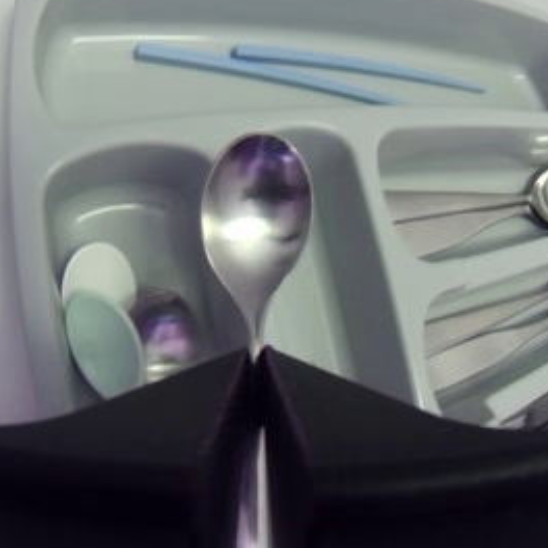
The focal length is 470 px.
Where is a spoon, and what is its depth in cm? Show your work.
Pixel: (277, 208)
Endpoints: (201, 229), (300, 254)
Size in the image = sqrt((300 - 201)**2 + (254 - 229)**2) = 102 px
True size ~ 2.4 cm
Distance = focal length * true size / size in the image = 470 * 2.4 / 102 = 11.1 cm
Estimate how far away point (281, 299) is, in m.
0.179
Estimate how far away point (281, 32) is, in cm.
22.3
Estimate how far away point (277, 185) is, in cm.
11.5
